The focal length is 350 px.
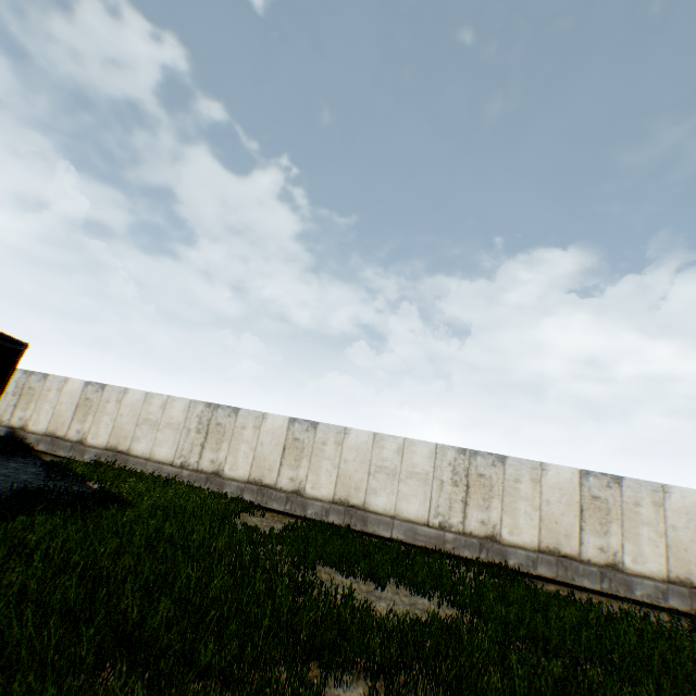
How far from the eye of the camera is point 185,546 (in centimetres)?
772

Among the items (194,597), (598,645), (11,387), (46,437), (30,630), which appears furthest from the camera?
(11,387)

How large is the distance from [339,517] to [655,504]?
35.2 feet

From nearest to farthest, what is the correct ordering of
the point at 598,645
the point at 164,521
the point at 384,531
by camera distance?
the point at 598,645 < the point at 164,521 < the point at 384,531

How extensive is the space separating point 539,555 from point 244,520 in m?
10.1

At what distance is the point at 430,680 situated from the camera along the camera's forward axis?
5.39 meters

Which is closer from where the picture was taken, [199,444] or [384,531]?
[384,531]

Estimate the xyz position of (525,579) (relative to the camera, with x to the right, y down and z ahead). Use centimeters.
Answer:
(584, 760, 1144)

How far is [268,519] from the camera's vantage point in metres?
12.8

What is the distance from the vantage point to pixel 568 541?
38.4ft

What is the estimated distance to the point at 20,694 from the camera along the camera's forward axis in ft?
11.9

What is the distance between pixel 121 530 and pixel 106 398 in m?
11.3

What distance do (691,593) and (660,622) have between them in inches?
136

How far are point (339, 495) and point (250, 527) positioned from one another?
4.06m

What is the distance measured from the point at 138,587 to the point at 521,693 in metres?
5.99

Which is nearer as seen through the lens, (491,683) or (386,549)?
(491,683)

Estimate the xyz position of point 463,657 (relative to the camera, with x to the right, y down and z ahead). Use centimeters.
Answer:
(181, 485, 545)

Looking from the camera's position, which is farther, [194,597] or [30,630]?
[194,597]

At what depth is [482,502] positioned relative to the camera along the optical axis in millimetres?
12531

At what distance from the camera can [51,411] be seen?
56.8 feet

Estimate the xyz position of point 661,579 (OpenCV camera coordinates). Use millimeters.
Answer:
(9889, 7284, 10969)

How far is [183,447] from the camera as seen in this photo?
15.4 m

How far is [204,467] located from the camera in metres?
15.0
